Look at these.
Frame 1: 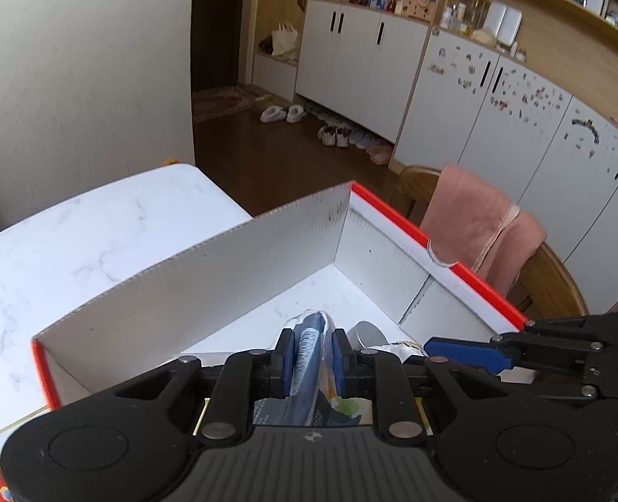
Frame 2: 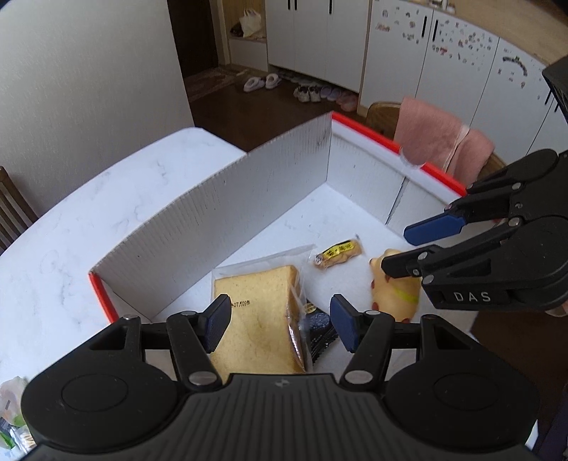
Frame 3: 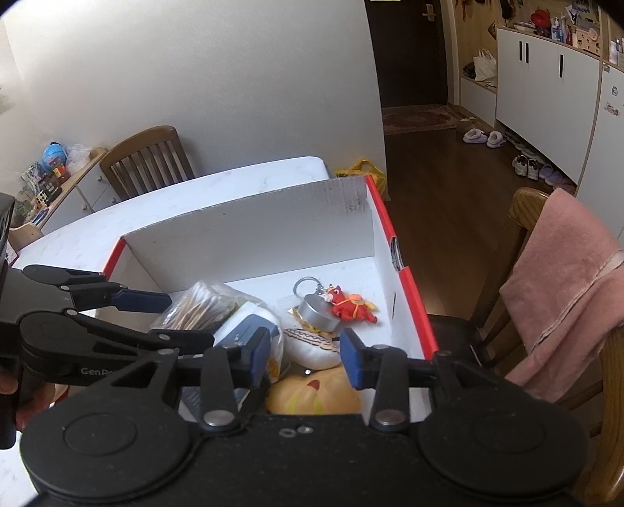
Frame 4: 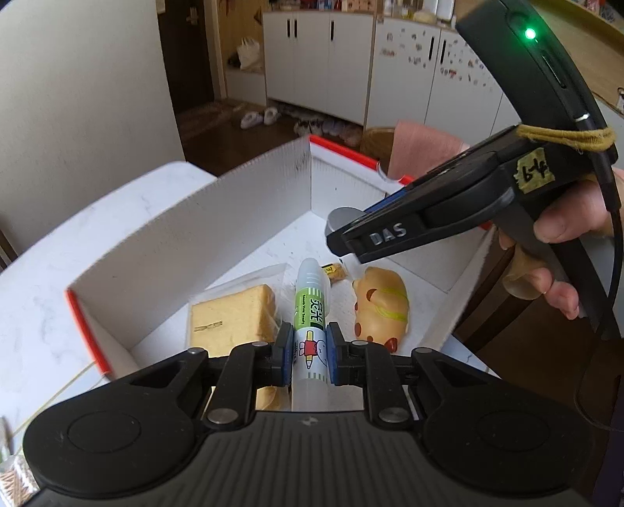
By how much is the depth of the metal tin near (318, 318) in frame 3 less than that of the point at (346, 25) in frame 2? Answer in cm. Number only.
110.5
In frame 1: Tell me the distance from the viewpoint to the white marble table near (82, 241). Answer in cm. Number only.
32.2
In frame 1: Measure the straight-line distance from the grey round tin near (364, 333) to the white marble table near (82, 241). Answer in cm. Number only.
34.3
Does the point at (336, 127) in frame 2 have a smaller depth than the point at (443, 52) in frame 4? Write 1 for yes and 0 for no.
1
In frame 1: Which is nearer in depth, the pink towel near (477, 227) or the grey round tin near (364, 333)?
grey round tin
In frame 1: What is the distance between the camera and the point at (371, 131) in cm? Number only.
213.6
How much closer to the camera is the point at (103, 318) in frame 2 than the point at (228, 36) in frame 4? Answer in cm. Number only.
189.0
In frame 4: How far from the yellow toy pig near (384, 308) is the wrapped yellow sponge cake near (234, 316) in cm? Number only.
11.8
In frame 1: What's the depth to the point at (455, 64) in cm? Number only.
133.1
